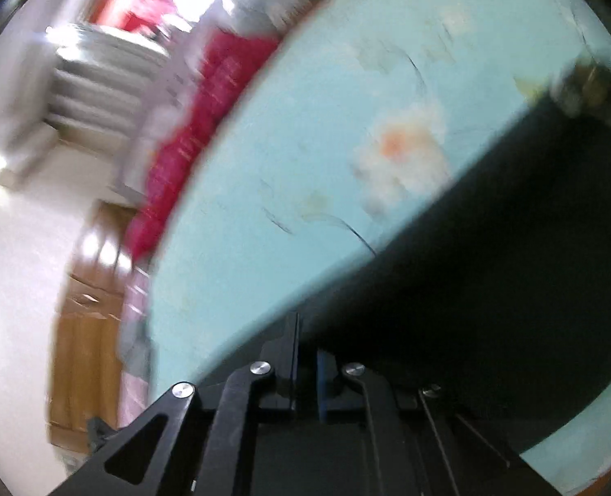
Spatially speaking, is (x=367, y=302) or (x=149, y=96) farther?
(x=149, y=96)

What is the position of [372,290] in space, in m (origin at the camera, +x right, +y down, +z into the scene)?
(0.031, 0.020, 0.116)

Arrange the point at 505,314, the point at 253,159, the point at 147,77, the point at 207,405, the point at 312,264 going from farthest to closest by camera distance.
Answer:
the point at 147,77 > the point at 253,159 > the point at 312,264 > the point at 505,314 > the point at 207,405

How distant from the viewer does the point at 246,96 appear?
738 millimetres

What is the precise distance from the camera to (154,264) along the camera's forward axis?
115.9cm

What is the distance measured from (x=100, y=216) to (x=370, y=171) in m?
2.237

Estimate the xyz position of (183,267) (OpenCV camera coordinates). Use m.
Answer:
(-0.330, 0.052, 0.630)

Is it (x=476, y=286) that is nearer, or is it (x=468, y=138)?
(x=476, y=286)

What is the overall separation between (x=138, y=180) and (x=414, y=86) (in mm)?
2185

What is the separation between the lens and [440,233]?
0.104 m

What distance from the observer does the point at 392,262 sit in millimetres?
116

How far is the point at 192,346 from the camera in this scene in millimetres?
441

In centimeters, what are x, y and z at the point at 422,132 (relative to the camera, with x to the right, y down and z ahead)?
(9.6, -9.6, 17.8)

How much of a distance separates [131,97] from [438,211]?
2720 millimetres

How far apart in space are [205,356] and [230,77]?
2.748ft

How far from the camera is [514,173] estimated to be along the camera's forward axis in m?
0.080

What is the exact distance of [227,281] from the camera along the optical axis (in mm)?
385

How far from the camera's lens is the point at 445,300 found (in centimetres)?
10.3

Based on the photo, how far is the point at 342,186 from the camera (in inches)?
9.42

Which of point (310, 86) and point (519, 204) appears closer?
point (519, 204)

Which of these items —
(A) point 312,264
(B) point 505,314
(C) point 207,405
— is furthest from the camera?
(A) point 312,264

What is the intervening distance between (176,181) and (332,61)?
0.836 m

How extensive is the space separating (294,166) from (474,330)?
11.55 inches
